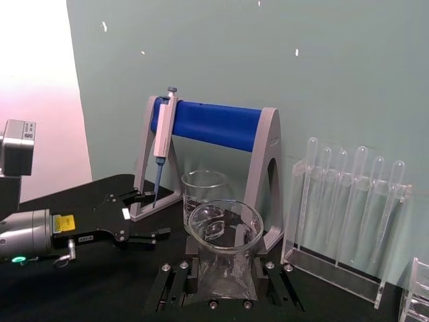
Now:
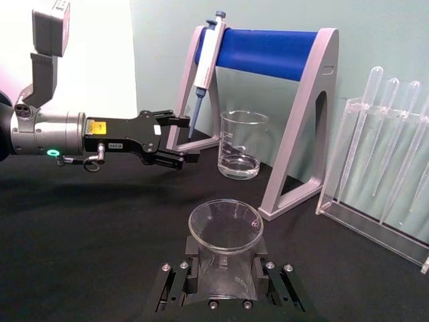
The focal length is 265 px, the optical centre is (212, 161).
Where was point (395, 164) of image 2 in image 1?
[339, 211]
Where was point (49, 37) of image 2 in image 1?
[18, 162]
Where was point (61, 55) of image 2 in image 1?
[29, 174]
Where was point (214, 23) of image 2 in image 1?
[168, 98]
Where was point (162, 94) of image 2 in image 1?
[117, 150]
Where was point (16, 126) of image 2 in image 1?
out of view
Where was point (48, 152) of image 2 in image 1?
[13, 260]
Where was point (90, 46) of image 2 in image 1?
[35, 108]
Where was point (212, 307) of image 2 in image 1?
on the gripper
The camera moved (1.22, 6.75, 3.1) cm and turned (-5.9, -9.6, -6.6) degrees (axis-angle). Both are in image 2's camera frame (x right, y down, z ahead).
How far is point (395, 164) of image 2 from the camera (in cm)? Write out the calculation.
In image 1: (339, 211)
Lens distortion: small
Without the rotation = (339, 211) rotated by (5.9, 9.6, 6.6) degrees = (390, 205)
Parallax in y = 205 - 164 = 41 px
Pixels from centre = 205 - 161 = 44 px
Depth = (focal length * move down - pixels from centre * move ahead) / parallax = (265 * 6.75 - 44 * 3.1) / 41 = (1788.75 - 136.4) / 41 = 1652.35 / 41 = 40.3 cm
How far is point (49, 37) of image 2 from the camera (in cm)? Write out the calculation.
In image 1: (18, 162)
Lens distortion: small
Without the rotation = (18, 162) rotated by (5.9, 9.6, 6.6) degrees = (80, 118)
Parallax in y = 118 - 37 = 81 px
Pixels from centre = 118 - 161 = -43 px
Depth = (focal length * move down - pixels from centre * move ahead) / parallax = (265 * 6.75 - (-43) * 3.1) / 81 = (1788.75 - (-133.3)) / 81 = 1922.05 / 81 = 23.7 cm
